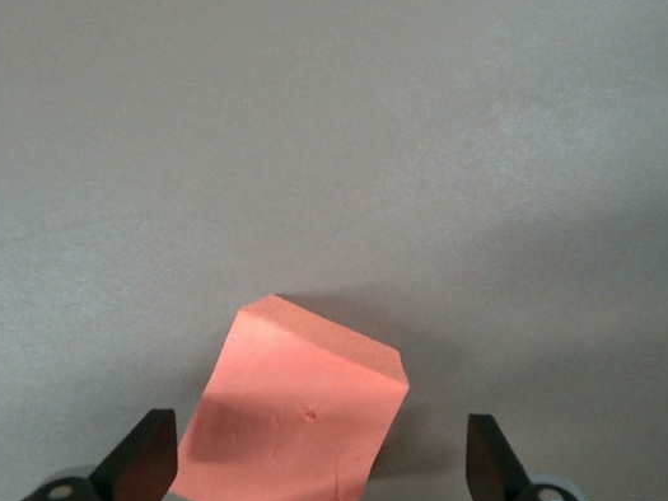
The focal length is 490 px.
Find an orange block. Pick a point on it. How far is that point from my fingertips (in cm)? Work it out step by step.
Where the fingertips would meet: pixel (322, 442), depth ~ 16.4 cm
Orange block: pixel (303, 397), depth ~ 14.8 cm
Forward = object depth - fingertip depth = 14.8 - 16.4 = -1.6 cm
Right of the fingertips ~ -0.5 cm
Down from the fingertips ~ -2.0 cm
Distance = sqrt(forward**2 + right**2 + down**2) = sqrt((-1.6)**2 + (-0.5)**2 + (-2.0)**2) = 2.6 cm
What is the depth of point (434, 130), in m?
0.207
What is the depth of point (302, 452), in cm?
14.8
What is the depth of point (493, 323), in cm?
20.5
